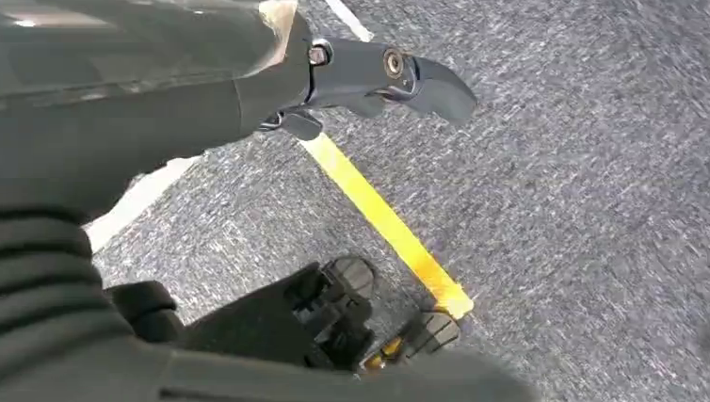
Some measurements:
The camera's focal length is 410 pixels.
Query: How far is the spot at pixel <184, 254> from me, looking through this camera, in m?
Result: 0.600 m
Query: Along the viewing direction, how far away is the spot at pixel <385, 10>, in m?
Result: 0.584 m
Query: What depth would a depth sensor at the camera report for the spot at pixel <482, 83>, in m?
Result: 0.563 m
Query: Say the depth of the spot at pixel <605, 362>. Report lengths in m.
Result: 0.523 m
